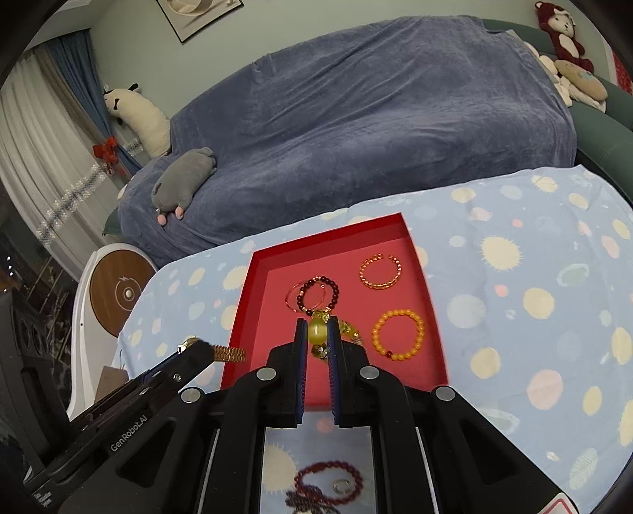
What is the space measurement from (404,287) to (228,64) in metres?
1.644

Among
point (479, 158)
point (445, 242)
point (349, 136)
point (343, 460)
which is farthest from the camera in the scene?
point (349, 136)

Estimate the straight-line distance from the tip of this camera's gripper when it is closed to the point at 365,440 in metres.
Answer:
0.164

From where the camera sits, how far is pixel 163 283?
575 millimetres

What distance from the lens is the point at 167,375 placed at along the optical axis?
0.372 feet

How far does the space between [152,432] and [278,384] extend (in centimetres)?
4.7

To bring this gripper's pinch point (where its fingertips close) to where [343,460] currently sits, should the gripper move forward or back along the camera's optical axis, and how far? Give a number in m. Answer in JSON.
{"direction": "forward", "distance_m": 0.062}

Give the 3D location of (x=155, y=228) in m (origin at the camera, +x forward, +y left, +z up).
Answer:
(1.033, 0.817, 0.192)

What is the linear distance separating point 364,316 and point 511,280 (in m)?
0.202

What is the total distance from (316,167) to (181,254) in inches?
30.42

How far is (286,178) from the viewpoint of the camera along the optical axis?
2.810 ft

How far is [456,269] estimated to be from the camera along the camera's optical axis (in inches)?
11.41

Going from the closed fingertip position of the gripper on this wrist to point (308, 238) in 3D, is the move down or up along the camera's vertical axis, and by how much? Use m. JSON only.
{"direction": "up", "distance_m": 0.078}

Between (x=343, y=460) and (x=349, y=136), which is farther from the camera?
(x=349, y=136)

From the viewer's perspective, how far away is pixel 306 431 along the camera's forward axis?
22.7 cm

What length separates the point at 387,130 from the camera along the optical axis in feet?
2.511

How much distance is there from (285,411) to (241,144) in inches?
55.09

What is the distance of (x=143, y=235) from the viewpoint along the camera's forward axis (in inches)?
41.33

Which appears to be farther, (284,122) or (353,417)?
(284,122)

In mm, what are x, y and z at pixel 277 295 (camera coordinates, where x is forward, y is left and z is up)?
(380, 63, -46)

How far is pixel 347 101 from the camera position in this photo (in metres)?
0.939

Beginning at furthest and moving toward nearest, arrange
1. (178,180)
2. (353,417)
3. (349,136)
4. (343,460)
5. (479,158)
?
1. (178,180)
2. (349,136)
3. (479,158)
4. (343,460)
5. (353,417)

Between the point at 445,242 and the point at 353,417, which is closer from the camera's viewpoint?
the point at 353,417

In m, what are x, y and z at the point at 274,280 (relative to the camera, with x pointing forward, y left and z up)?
(0.404, 0.072, -0.024)

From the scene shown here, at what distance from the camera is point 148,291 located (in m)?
0.588

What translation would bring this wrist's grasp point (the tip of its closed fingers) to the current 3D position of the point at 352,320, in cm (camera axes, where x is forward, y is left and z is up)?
(17.5, -4.3, -3.2)

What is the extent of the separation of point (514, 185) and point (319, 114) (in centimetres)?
94.0
